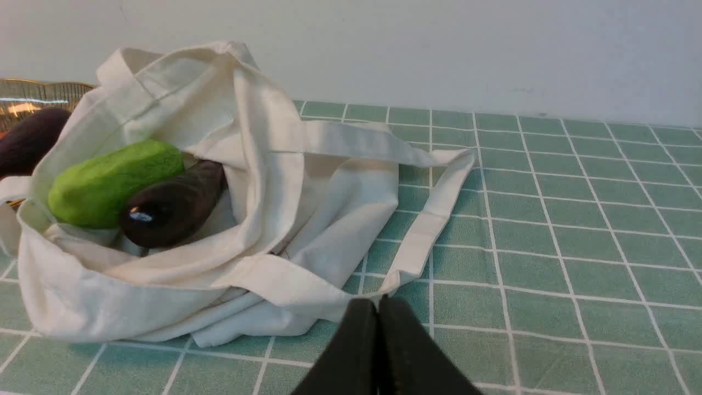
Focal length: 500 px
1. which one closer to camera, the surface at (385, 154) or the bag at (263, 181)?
The bag at (263, 181).
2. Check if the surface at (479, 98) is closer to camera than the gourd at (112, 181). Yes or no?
No.
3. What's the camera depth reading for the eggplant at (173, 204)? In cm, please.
About 31.5 cm.
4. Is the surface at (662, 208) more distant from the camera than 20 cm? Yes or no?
Yes.
